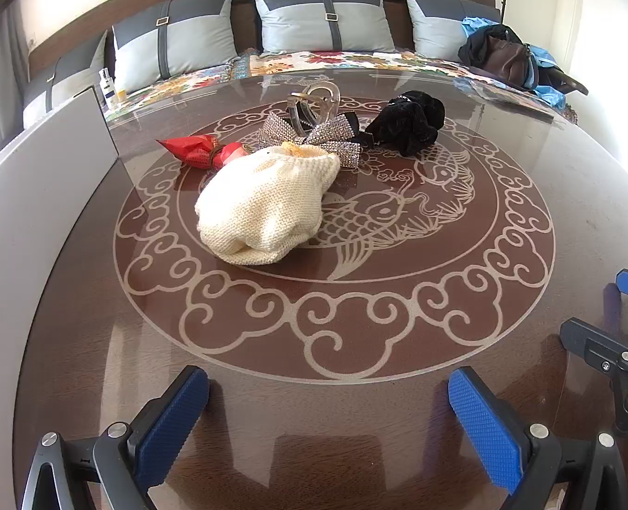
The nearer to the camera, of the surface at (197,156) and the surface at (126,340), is the surface at (126,340).
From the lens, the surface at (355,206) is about 17.7 centimetres away.
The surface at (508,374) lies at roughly 10.2 centimetres from the camera.
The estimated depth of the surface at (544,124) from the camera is 34.1 centimetres.
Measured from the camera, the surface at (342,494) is 7.8 centimetres away.
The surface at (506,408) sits 6.7 centimetres from the camera.
